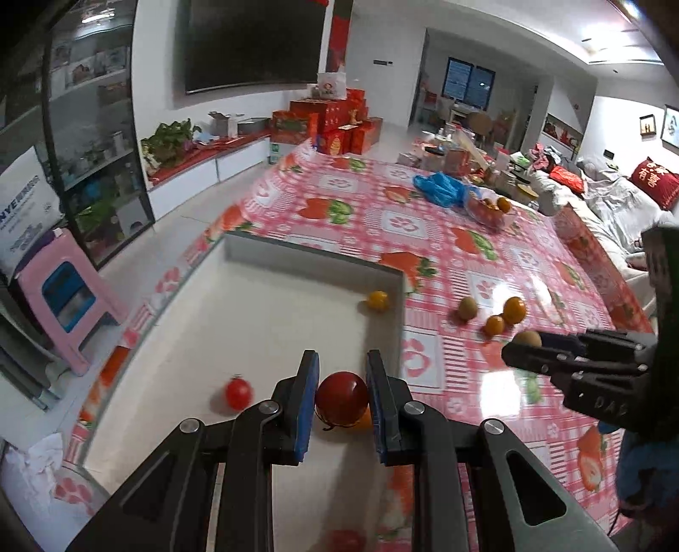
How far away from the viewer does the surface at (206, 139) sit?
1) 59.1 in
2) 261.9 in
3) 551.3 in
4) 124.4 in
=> 1) 59.1 in
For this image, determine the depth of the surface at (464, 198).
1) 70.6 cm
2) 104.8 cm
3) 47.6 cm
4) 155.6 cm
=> 3) 47.6 cm
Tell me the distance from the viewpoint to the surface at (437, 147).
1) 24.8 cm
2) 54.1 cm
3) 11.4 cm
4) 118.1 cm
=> 4) 118.1 cm
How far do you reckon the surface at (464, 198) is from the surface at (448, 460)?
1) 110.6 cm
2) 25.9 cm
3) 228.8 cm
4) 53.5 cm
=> 4) 53.5 cm
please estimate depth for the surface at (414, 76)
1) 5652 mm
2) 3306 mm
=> 2) 3306 mm
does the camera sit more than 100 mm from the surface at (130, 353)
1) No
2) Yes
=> 2) Yes
